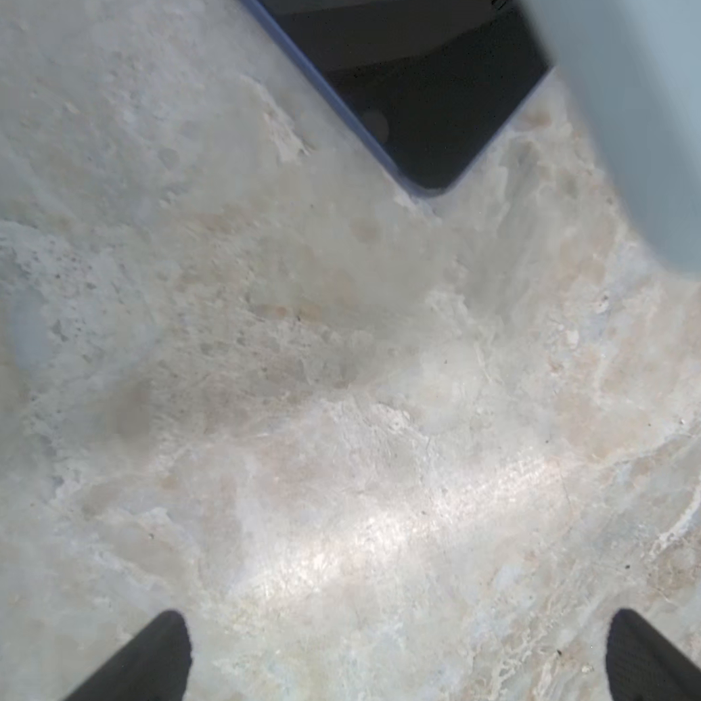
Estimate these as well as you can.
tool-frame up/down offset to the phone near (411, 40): Up: 110 mm
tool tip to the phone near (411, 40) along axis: 99 mm
